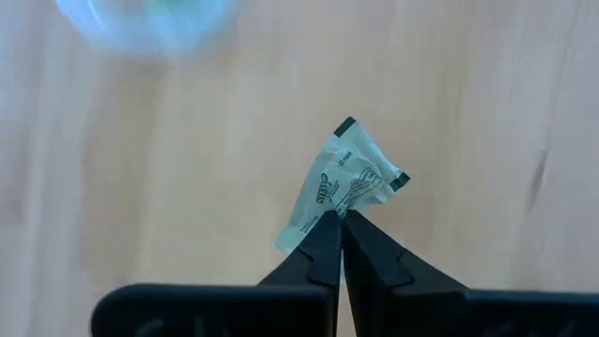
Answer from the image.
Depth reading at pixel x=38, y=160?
It's 21.9 centimetres away.
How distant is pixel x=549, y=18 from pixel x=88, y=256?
About 33.1 centimetres, straight-line.
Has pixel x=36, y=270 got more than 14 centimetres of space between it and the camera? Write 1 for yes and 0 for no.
1
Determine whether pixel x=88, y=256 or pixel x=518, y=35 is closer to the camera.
Pixel x=518, y=35 sits closer.
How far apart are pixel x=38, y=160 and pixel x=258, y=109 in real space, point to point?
Approximately 16.9 centimetres.
